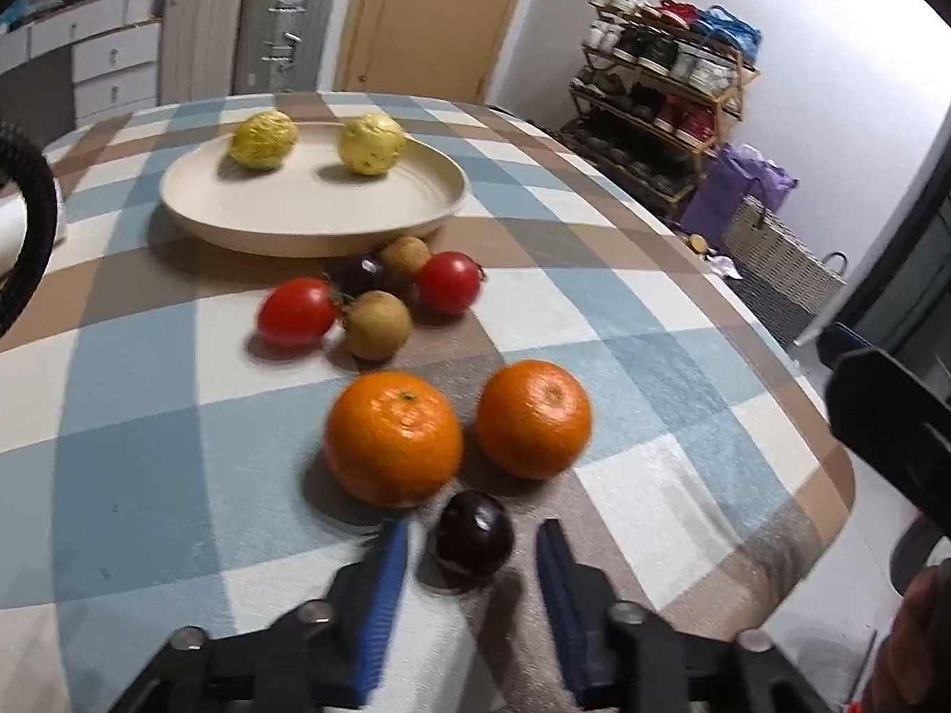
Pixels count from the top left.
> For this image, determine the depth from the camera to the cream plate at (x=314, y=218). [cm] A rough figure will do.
Approximately 24 cm.
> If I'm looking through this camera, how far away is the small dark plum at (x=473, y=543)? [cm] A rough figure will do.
That's 13 cm.
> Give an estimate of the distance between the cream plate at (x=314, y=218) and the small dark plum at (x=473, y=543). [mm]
I get 226 mm.
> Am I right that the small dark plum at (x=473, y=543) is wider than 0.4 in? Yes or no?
yes
